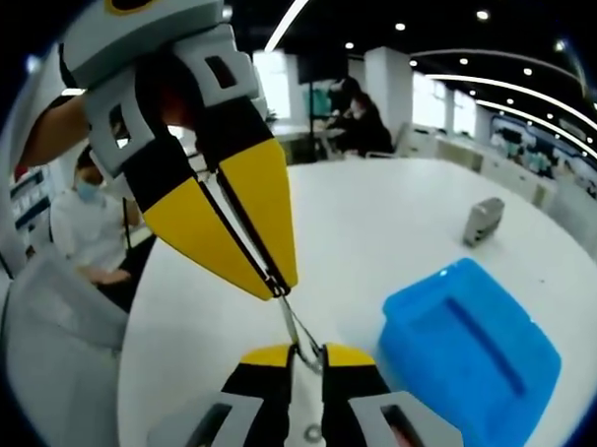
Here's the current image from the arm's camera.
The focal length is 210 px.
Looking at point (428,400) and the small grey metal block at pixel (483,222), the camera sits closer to point (428,400).
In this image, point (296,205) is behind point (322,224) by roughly 0.074 meters.
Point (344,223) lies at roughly 0.342 meters from the camera.
